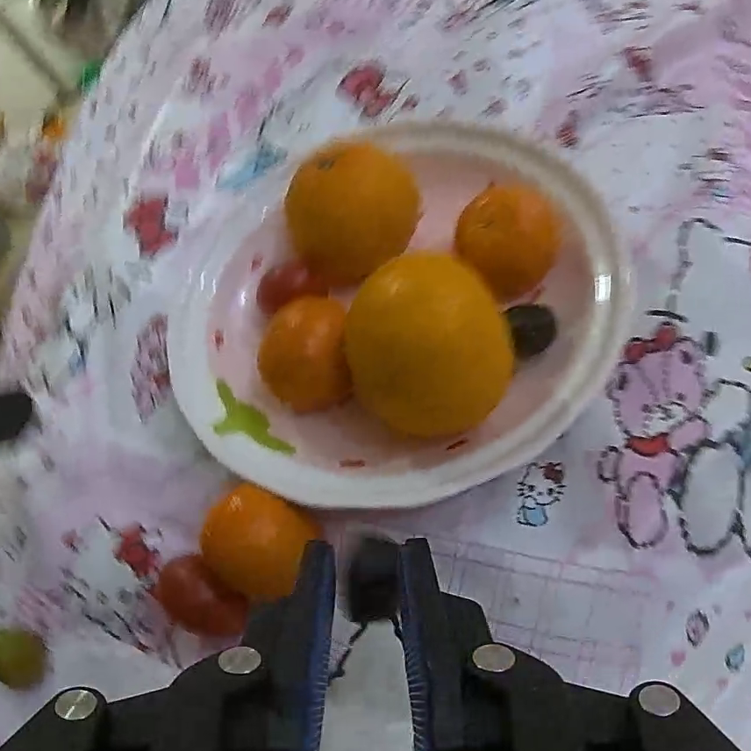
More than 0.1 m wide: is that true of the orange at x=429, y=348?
No.
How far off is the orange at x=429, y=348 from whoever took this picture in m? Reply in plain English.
I'd estimate 0.164 m.
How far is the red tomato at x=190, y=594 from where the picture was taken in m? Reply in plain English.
Roughly 0.182 m from the viewpoint.
